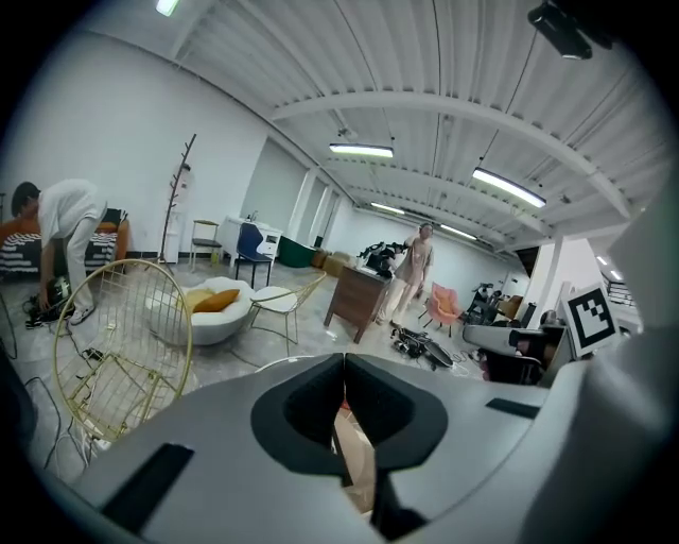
> Which has the larger distance to the camera, pixel (228, 205) or pixel (297, 338)?
pixel (228, 205)
> Please tell me the depth of pixel (273, 191) as seen from the camera. Give it in meters.
3.24 m
> Who's closer to the camera, pixel (221, 198) or pixel (453, 191)?
pixel (221, 198)
> So how far is pixel (453, 191) from pixel (273, 191), in meters?
3.94 m
